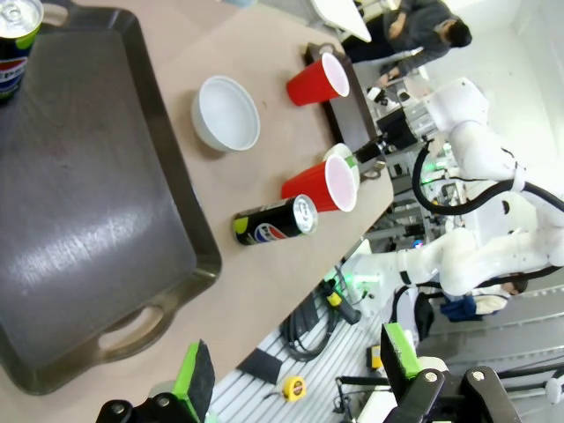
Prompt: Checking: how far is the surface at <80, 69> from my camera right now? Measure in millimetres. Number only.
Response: 307

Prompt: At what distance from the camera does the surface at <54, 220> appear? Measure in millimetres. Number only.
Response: 272

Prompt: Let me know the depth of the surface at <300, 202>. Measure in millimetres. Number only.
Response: 415

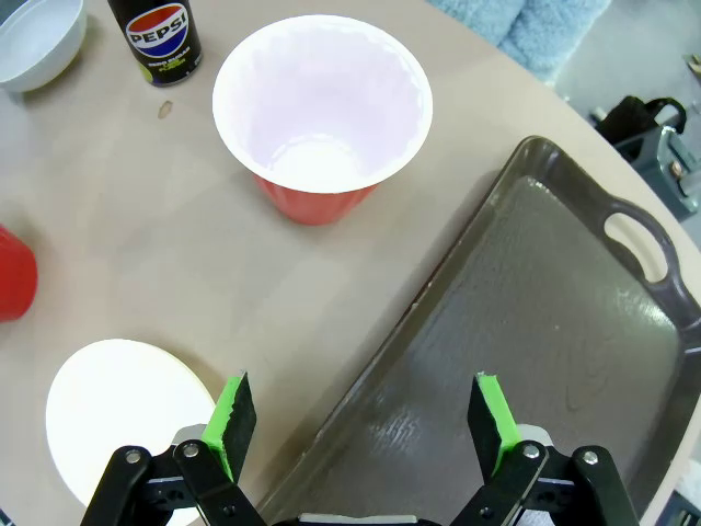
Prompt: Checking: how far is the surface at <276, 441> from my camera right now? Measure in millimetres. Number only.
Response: 234

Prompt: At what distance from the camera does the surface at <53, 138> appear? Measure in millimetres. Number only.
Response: 244

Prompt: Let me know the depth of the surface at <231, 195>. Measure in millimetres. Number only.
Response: 256

